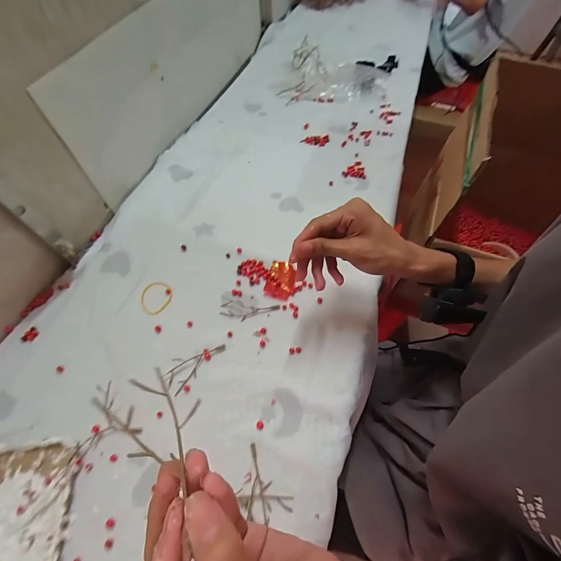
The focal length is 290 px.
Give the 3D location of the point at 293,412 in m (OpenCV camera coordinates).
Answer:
(0.015, 0.153, 0.339)

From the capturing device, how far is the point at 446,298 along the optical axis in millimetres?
324

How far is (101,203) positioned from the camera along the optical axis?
20.25 inches

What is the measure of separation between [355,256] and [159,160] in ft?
1.610

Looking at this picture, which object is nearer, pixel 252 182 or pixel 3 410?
pixel 3 410

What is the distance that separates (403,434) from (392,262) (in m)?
0.278

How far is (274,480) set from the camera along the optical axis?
30.8cm

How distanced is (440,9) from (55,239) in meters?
1.654

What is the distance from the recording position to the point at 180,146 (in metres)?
0.598

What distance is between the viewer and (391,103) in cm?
71.2

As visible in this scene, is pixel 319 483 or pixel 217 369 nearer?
pixel 319 483

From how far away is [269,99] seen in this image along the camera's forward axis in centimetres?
73.7

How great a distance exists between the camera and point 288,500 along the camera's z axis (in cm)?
30.0

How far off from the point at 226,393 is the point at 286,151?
1.670ft

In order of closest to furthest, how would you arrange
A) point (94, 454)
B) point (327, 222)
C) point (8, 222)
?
point (327, 222), point (94, 454), point (8, 222)

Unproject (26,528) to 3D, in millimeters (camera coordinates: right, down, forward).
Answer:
(-249, 243, 286)

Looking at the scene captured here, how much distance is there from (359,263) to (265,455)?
23.1 centimetres

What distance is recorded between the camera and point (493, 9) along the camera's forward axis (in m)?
1.142

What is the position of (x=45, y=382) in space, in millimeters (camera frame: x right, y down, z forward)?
(-301, 130, 373)

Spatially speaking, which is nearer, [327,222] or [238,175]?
[327,222]

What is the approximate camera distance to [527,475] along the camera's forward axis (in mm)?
203

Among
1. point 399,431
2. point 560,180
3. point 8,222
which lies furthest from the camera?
point 560,180

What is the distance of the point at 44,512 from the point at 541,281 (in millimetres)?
514
